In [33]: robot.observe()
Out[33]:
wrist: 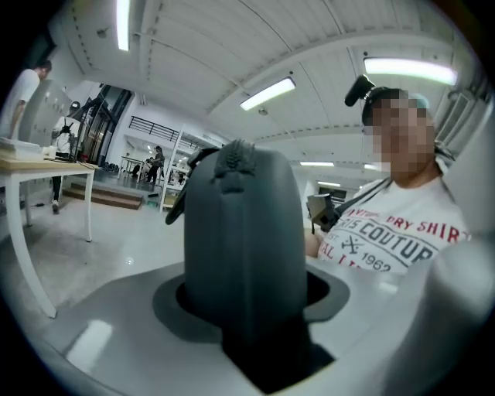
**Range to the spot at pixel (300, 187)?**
15.2 ft.

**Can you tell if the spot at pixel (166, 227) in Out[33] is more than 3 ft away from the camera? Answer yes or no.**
Yes.

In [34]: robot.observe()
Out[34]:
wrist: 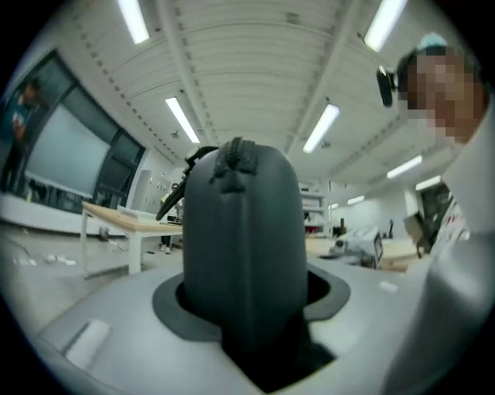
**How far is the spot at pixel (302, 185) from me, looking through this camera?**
12.8 ft.

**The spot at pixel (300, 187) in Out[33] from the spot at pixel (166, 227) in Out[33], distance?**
15.5 ft.

